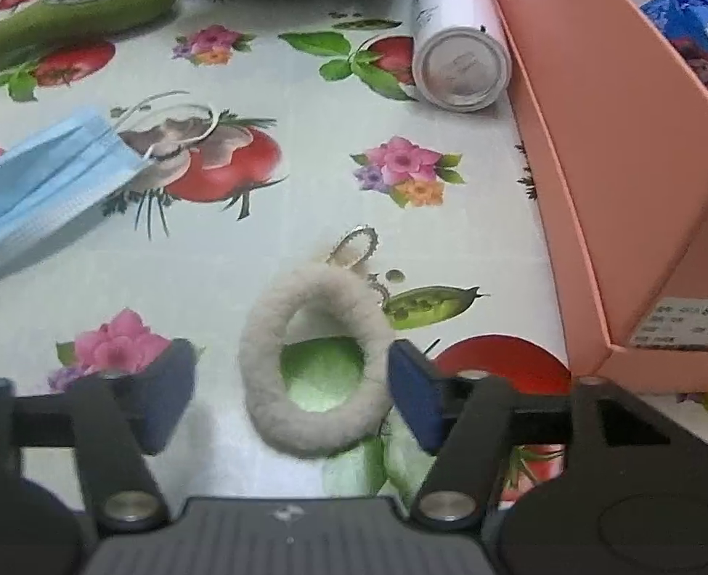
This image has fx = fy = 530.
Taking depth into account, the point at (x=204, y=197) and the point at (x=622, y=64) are 19.7 centimeters apart.
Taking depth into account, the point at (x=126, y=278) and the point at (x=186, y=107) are 13.2 centimeters apart.
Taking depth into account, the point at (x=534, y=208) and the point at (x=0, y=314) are 26.1 centimeters apart.
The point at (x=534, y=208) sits 26.7 centimeters from the camera.
